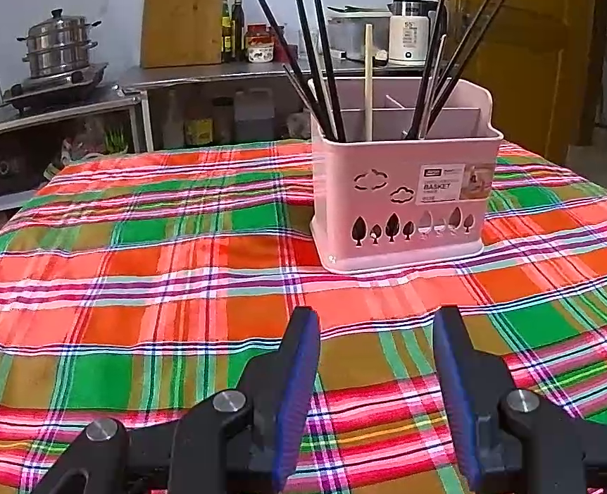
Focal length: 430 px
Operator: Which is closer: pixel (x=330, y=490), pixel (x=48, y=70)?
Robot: Pixel (x=330, y=490).
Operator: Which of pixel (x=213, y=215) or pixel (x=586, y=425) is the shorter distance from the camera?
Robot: Pixel (x=586, y=425).
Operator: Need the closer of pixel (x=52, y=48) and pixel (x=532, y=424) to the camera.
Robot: Pixel (x=532, y=424).
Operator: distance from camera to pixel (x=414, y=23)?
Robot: About 128.7 centimetres.
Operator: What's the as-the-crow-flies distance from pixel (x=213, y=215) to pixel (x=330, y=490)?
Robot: About 29.5 centimetres.
